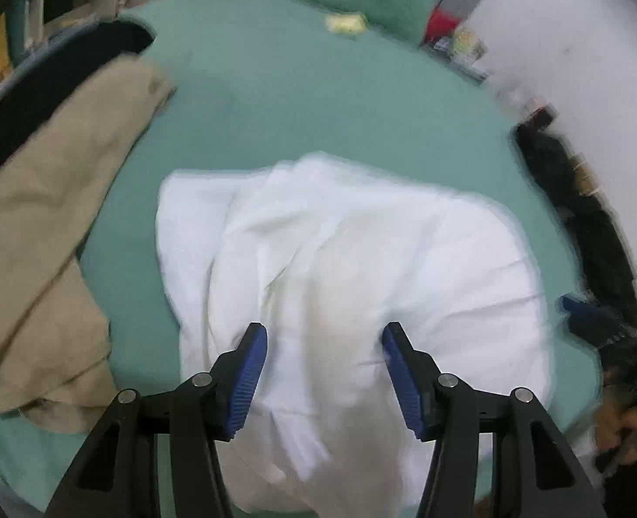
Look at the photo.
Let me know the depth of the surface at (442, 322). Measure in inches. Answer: 5.8 inches
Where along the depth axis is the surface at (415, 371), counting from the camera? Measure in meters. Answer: 0.084 meters
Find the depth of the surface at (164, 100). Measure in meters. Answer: 0.183 meters
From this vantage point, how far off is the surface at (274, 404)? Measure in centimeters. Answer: 12.4 centimeters
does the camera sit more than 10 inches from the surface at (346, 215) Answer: No
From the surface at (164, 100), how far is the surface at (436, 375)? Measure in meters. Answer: 0.277 meters
